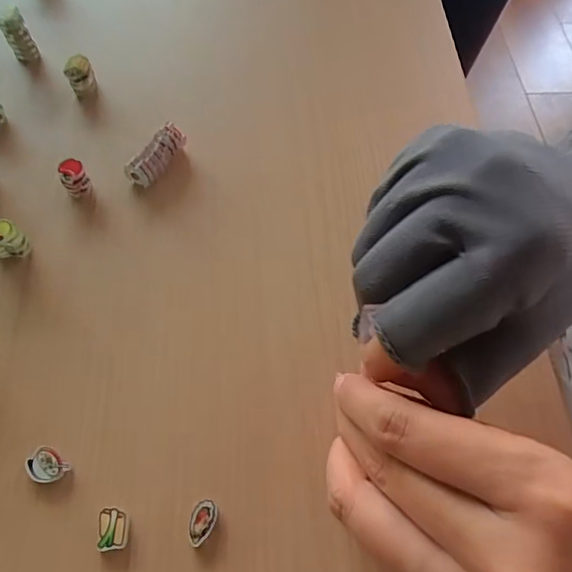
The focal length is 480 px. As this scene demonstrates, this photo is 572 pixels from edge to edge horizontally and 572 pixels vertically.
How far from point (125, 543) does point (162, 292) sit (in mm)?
103

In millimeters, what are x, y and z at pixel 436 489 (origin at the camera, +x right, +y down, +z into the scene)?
(41, 56, 131)

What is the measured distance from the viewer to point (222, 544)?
0.581 feet

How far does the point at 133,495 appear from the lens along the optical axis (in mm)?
183

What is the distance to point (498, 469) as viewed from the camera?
0.122 meters

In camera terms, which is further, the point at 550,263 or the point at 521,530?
the point at 550,263

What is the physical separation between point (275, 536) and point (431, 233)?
124mm

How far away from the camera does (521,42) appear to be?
148.1cm

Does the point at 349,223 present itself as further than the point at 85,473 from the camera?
Yes

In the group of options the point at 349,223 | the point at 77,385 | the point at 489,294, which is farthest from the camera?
the point at 349,223

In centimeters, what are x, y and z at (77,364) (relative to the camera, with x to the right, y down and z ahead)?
(-8.9, 3.4, 20.5)

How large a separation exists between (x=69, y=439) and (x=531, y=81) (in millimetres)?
1725

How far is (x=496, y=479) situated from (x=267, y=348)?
11.2 centimetres

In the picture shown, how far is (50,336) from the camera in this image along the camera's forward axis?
0.210 m

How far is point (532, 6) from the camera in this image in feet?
5.764

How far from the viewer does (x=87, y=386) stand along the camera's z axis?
20.1 cm

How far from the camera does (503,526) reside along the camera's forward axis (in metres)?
0.118

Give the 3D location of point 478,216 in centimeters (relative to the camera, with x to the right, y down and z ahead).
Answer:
(5.6, -2.0, 13.9)

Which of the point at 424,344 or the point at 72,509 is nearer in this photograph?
the point at 424,344

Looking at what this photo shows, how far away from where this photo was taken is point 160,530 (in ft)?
0.585

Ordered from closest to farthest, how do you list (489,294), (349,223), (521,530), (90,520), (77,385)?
(521,530) → (489,294) → (90,520) → (77,385) → (349,223)

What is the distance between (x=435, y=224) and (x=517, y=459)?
0.068 metres
